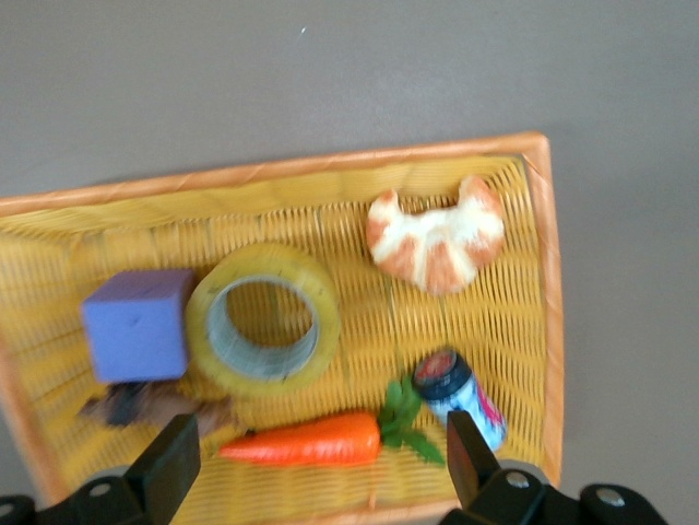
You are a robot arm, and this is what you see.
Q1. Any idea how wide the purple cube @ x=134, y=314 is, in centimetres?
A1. 6.3cm.

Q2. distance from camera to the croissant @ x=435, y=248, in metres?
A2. 0.296m.

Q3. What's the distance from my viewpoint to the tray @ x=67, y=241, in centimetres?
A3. 31.8cm.

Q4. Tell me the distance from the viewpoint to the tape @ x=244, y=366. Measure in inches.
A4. 12.8in.

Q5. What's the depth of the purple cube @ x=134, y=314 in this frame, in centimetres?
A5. 28.2cm.

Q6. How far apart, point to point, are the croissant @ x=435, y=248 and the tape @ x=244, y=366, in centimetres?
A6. 17.0cm.

